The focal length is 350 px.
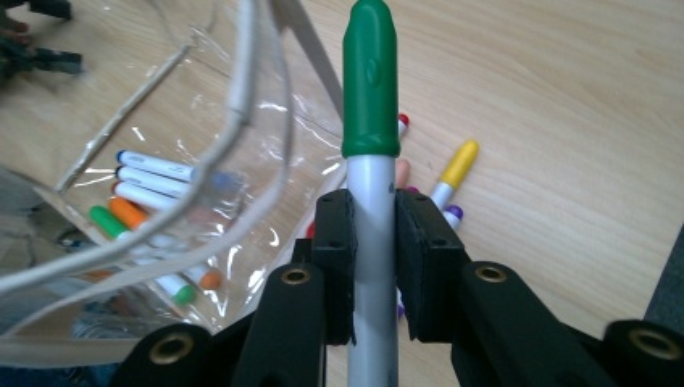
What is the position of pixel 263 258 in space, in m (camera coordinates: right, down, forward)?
(-0.065, 0.055, 0.293)

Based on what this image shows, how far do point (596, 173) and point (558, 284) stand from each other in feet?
0.318

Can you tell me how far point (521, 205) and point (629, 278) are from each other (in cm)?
8.7

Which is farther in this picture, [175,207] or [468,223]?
[175,207]

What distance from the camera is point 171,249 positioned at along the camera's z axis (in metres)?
0.305

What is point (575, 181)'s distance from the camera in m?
0.279

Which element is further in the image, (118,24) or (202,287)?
(118,24)

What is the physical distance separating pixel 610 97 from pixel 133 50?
0.491 metres

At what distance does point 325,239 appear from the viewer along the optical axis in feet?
0.259

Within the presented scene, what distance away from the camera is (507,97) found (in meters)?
0.313

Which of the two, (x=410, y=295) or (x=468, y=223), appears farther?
(x=468, y=223)

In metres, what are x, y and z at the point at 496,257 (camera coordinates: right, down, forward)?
(0.119, 0.049, 0.268)

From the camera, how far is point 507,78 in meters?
0.319

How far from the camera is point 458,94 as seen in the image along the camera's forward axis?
32.1cm

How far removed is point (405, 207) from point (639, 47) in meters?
0.356

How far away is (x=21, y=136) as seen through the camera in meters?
0.380

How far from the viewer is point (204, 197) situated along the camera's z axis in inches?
12.58
